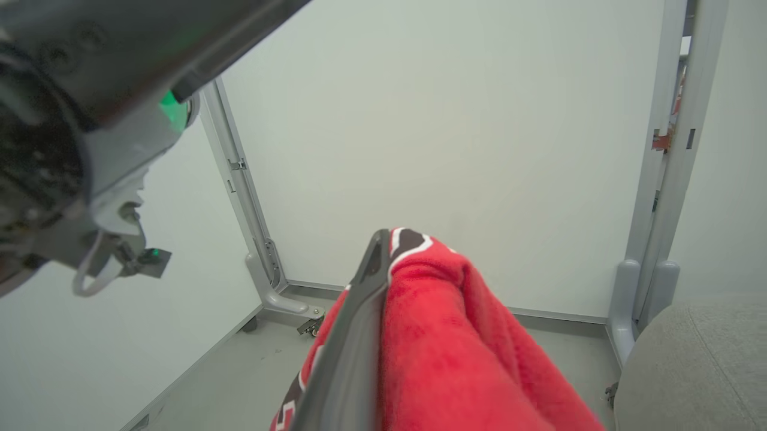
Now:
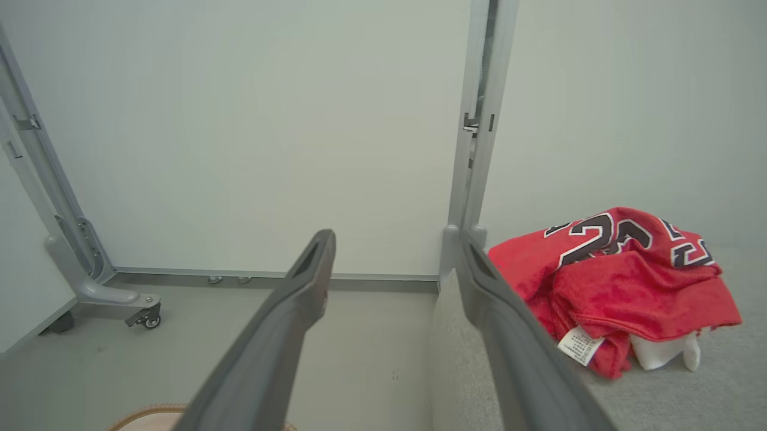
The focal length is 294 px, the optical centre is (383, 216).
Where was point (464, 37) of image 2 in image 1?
[652, 45]
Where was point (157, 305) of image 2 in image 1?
[322, 317]
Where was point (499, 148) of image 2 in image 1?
[702, 168]
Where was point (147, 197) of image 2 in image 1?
[318, 223]
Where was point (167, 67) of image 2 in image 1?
[342, 114]
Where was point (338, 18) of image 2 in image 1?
[502, 48]
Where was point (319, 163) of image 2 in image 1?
[473, 192]
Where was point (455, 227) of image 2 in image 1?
[635, 263]
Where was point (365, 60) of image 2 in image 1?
[530, 85]
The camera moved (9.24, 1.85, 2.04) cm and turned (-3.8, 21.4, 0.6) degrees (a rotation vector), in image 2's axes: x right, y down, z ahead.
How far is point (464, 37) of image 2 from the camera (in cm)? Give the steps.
Match in image 1: (652, 45)
Lens distortion: too large to triangulate
Depth by eye: about 54.3 cm
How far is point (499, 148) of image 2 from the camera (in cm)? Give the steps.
Match in image 1: (702, 168)
Lens distortion: too large to triangulate
Depth by eye: about 63.3 cm
